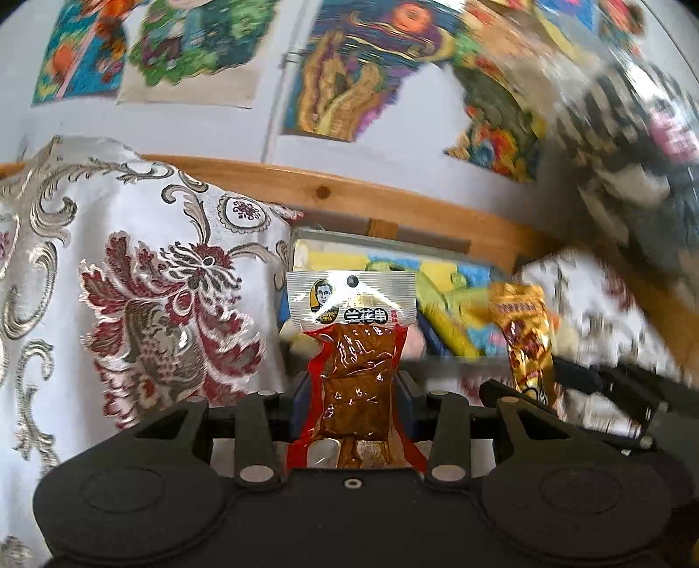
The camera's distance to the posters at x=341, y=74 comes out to forty-six centimetres.
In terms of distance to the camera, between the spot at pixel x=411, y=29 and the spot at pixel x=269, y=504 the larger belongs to the spot at pixel x=411, y=29.
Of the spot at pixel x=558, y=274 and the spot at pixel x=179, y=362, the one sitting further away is the spot at pixel x=558, y=274.
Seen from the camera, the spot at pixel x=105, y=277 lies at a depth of eighteen centimetres.
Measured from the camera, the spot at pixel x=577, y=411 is thirty-one centimetres away.
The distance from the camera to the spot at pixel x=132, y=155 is twenty-seven centimetres.
